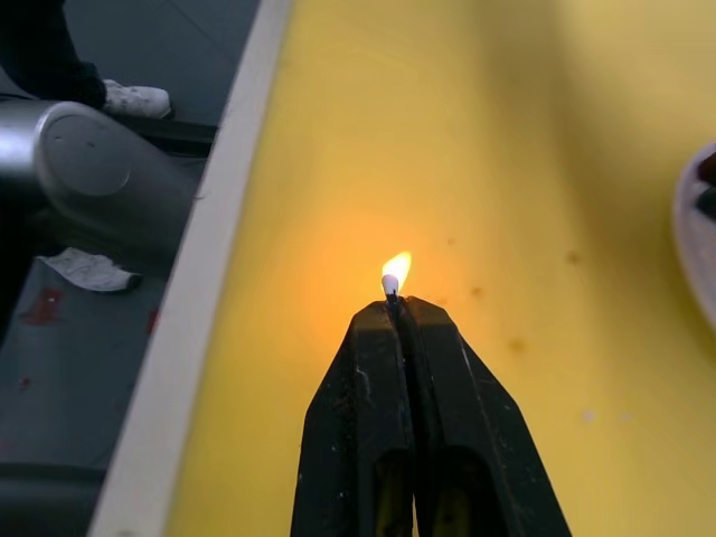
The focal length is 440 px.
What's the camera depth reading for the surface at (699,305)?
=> 166 millimeters
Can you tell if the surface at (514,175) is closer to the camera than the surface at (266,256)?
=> Nope
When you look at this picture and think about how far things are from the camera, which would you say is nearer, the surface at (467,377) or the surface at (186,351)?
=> The surface at (467,377)
